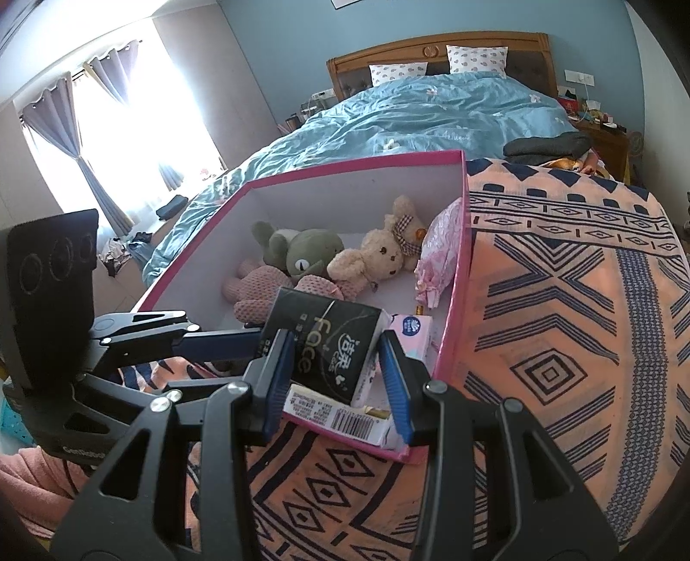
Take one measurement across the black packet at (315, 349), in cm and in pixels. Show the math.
Physical size: about 4.6 cm
Opposite edges: (301, 384), (337, 299)
Size in the image = sqrt((337 - 301)^2 + (384 - 299)^2) = 92 px
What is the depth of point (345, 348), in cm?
11.6
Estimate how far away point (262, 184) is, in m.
0.342
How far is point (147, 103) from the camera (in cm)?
157.8
